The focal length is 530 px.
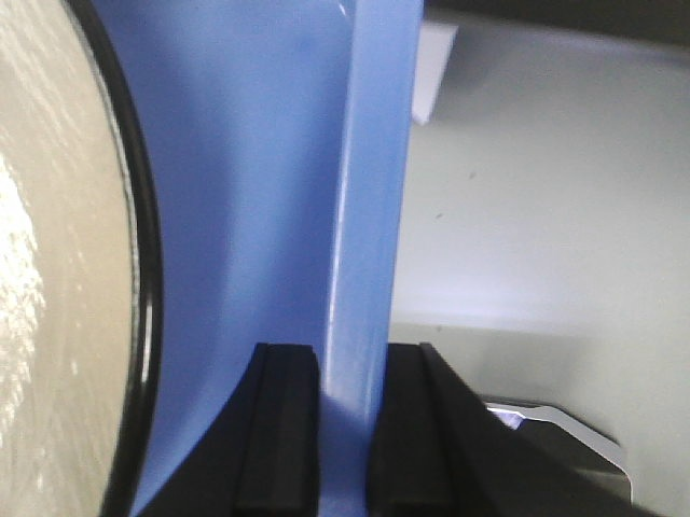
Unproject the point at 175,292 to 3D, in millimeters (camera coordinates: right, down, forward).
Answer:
(-56, 17, 178)

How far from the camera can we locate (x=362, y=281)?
11.1 centimetres

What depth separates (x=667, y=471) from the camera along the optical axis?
99.3 cm

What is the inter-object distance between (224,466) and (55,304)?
0.089 m

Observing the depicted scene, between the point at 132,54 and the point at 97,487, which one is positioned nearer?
the point at 97,487

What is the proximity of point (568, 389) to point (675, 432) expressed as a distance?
21.0 cm

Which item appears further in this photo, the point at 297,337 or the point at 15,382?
the point at 297,337

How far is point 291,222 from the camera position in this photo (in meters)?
0.185

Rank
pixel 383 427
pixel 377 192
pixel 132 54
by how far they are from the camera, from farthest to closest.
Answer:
pixel 132 54, pixel 377 192, pixel 383 427

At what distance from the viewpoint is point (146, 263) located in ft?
0.338

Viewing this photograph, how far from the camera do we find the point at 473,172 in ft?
3.221

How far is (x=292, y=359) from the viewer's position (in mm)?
103

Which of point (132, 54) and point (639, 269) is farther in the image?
point (639, 269)

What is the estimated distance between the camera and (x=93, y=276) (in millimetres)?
134

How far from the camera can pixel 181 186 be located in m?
0.177

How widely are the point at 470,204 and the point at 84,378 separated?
0.904 metres

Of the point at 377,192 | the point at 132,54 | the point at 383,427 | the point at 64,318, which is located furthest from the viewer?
the point at 132,54

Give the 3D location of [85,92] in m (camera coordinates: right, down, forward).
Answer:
(-0.058, -0.034, 0.121)

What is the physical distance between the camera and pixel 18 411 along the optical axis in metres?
0.139

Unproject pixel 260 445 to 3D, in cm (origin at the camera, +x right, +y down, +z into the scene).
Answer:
(-1.2, 3.0, 7.9)

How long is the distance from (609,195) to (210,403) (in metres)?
0.976

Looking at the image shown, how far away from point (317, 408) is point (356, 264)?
0.101 feet

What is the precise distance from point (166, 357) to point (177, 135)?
7.3 centimetres
